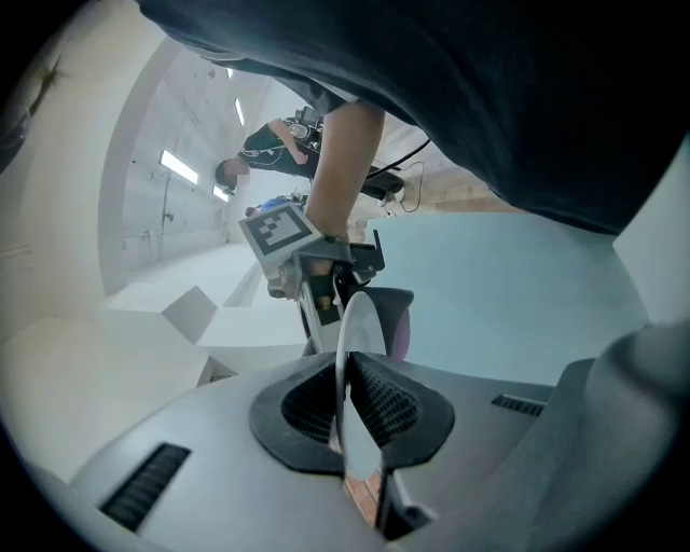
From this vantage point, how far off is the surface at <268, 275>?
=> 16.2 cm
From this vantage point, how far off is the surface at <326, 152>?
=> 17.7 cm
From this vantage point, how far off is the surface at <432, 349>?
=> 35.5 cm
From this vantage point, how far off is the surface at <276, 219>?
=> 15.6 cm
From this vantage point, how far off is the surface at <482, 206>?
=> 65.1 cm
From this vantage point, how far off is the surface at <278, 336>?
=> 76.9 cm
